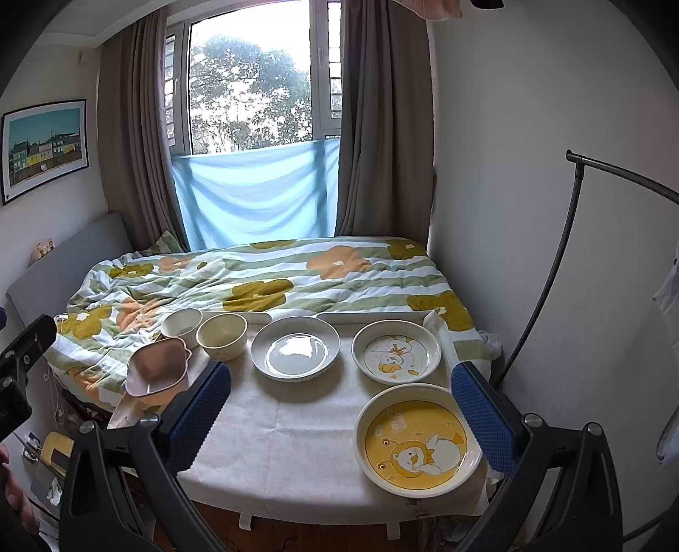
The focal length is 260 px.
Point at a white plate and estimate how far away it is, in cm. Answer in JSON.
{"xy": [296, 347], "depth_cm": 53.0}
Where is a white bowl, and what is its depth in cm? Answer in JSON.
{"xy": [392, 351], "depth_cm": 51.4}
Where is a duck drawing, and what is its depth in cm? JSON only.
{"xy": [435, 457], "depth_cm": 31.3}
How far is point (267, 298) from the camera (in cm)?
100.2
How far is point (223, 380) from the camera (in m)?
0.103
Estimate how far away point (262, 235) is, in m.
1.681
